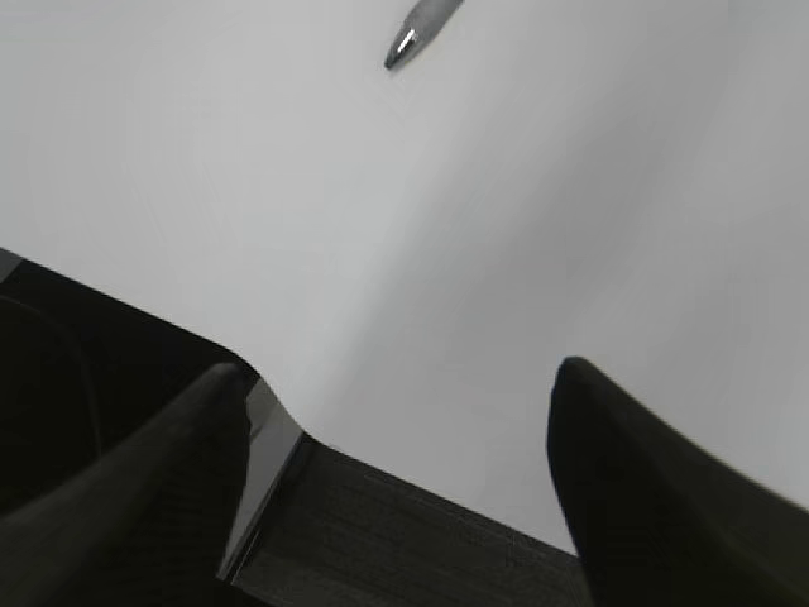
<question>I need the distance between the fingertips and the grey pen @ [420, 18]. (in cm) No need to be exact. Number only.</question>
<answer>15</answer>
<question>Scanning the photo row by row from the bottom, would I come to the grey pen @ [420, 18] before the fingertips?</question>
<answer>no</answer>
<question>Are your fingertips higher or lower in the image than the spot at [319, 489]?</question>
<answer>higher</answer>
